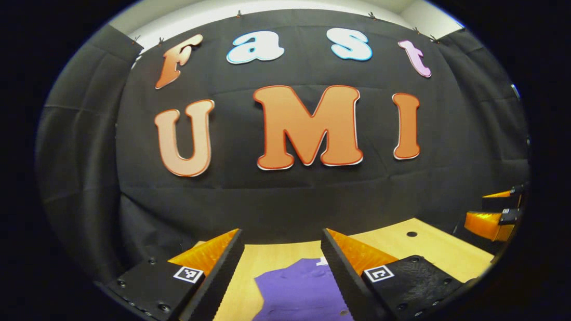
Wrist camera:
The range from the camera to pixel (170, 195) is 62.1 cm.
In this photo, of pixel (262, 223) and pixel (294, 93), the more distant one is pixel (262, 223).
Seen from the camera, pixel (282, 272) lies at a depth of 47.7 cm.
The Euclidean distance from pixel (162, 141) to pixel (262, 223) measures 60.1 cm.
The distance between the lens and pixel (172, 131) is 57.6 cm.
